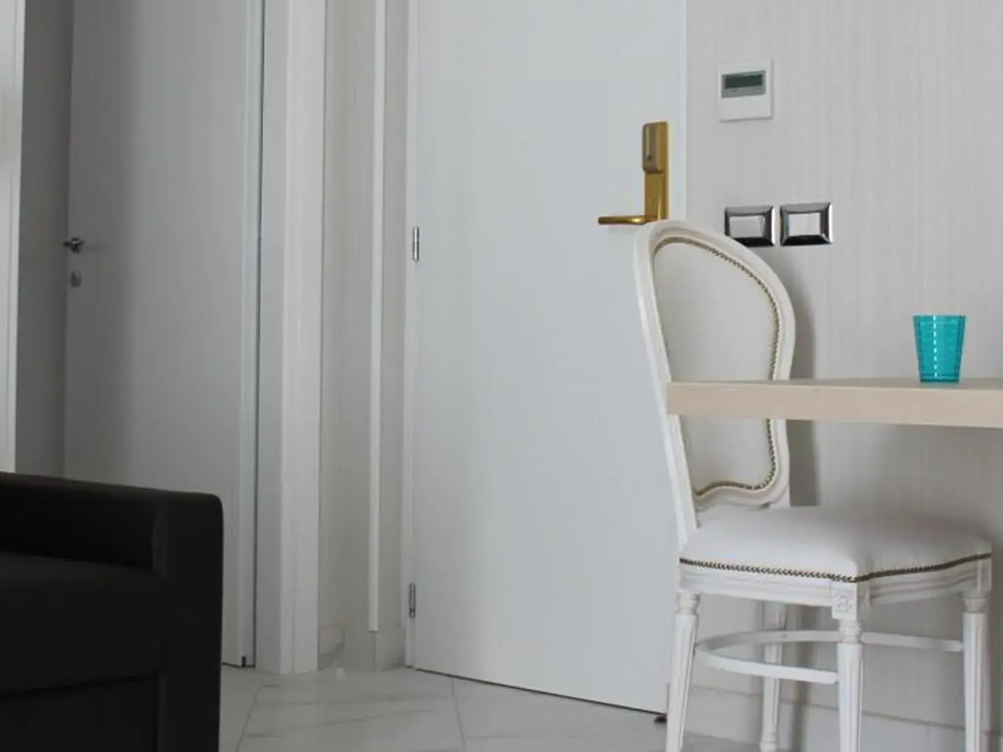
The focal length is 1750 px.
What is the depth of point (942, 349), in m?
2.766
